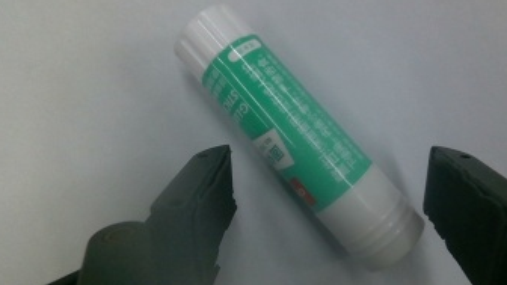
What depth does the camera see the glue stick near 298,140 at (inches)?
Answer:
3.8
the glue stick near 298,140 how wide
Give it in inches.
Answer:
1.0
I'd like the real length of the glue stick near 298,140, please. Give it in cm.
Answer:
9.5
